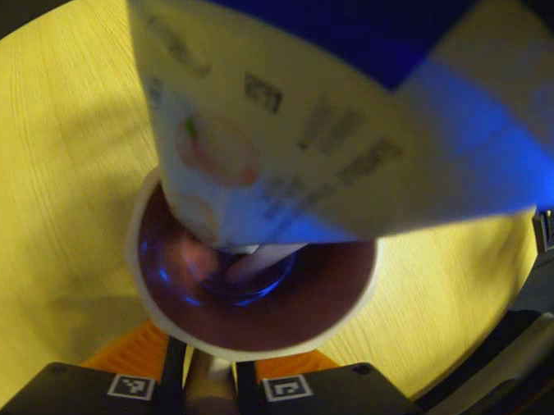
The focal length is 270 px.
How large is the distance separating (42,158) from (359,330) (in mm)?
305

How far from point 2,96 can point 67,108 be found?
0.11 metres

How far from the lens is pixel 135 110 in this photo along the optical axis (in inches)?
6.60

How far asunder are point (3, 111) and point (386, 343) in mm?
444

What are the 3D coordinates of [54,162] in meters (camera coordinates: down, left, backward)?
(-0.039, 0.169, -0.146)

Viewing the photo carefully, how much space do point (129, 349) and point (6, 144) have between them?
0.749ft

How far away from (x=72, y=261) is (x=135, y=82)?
0.561ft

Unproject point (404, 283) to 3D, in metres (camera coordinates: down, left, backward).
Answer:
(0.073, -0.114, -0.202)

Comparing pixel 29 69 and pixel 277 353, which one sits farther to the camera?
pixel 29 69

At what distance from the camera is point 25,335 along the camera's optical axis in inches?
4.64

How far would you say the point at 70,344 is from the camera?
130 mm

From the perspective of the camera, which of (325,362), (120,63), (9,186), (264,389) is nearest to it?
(264,389)

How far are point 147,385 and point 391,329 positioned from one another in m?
0.21

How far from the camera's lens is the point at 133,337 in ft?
0.29

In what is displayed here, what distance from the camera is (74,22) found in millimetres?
159

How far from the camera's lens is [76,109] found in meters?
0.15

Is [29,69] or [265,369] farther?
[29,69]

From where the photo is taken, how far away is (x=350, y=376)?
74 mm

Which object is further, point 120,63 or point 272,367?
point 120,63

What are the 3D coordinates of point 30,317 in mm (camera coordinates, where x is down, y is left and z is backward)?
(110, 188, -123)

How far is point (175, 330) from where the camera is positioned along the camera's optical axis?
7.4cm

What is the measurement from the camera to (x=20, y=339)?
0.12 metres

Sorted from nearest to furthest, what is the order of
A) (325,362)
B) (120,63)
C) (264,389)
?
(264,389) < (325,362) < (120,63)
